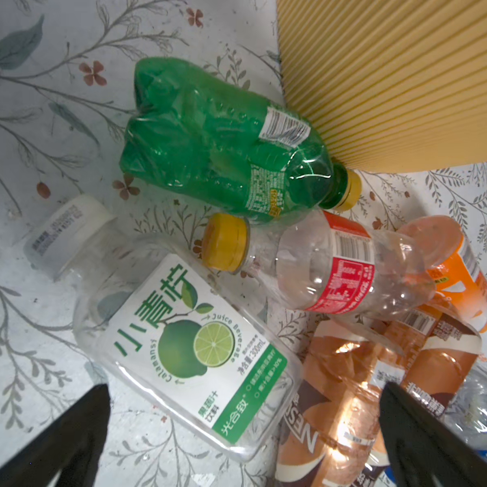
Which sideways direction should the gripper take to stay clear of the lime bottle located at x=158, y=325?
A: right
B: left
A
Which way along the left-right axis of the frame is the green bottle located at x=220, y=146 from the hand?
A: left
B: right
A
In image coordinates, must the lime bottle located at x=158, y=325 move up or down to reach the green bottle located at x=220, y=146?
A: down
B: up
B
